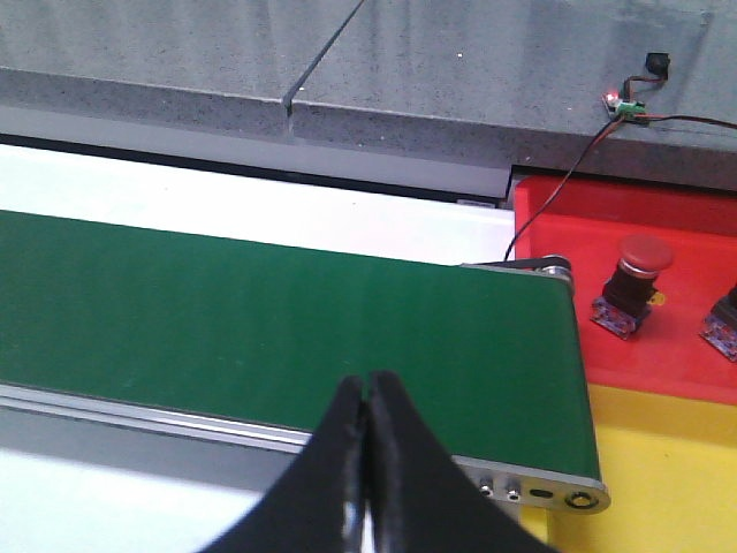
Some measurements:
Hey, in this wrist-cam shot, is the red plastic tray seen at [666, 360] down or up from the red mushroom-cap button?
Down
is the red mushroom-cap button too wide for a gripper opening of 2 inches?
Nope
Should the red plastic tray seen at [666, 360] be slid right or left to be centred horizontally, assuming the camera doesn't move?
Left
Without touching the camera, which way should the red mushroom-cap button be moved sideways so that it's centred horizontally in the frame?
Left
